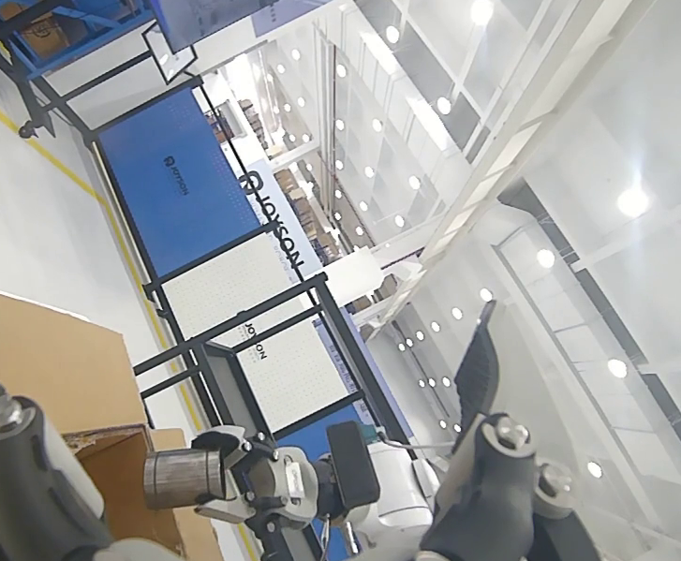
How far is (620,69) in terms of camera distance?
4.993 m

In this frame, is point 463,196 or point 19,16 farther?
point 463,196

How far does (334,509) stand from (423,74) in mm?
5553

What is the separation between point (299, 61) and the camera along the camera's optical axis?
17.435ft

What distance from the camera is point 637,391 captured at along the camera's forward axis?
5629mm

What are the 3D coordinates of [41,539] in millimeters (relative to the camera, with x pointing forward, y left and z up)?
(61, 46, -41)

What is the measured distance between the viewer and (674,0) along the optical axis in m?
4.610

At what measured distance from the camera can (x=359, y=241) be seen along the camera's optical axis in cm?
596.3

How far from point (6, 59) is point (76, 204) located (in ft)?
3.011

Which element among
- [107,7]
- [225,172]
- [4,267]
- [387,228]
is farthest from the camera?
[387,228]

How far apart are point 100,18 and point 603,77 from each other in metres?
4.996

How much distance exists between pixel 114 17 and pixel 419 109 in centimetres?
347.8

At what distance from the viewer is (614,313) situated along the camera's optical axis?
5.614 m

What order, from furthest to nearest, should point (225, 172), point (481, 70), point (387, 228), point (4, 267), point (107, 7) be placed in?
point (387, 228) → point (481, 70) → point (225, 172) → point (107, 7) → point (4, 267)

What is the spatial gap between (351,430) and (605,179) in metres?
5.738

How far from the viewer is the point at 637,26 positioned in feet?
15.873

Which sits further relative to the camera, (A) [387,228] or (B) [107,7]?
(A) [387,228]

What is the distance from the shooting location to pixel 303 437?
120.61 inches

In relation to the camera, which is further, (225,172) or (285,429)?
(225,172)

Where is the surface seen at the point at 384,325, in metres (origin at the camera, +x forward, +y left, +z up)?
(6.181, -0.578, -0.604)

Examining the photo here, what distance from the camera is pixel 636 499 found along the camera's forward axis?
5607 millimetres

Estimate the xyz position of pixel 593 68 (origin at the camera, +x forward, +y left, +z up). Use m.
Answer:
(5.091, -2.663, 2.237)

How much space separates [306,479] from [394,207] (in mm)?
5790
